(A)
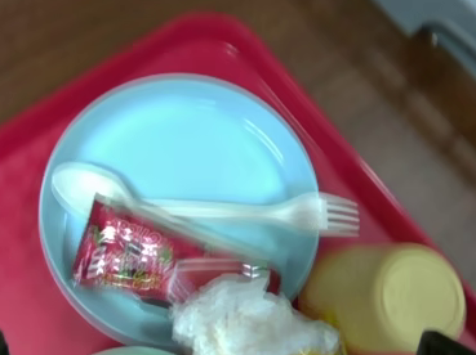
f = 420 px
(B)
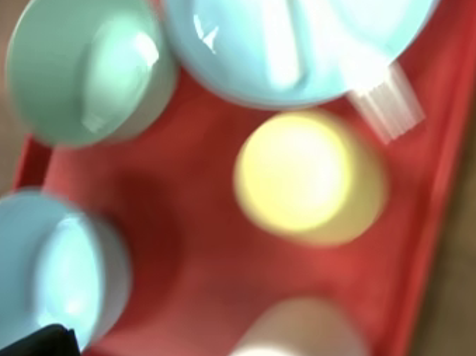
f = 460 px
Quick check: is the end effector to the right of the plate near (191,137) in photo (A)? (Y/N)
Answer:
Y.
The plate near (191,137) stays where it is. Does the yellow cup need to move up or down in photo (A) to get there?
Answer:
Up.
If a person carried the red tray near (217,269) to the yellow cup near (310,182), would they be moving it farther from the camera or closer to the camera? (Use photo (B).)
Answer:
Closer.
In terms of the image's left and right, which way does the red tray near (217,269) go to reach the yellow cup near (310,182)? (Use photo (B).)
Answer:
Right.
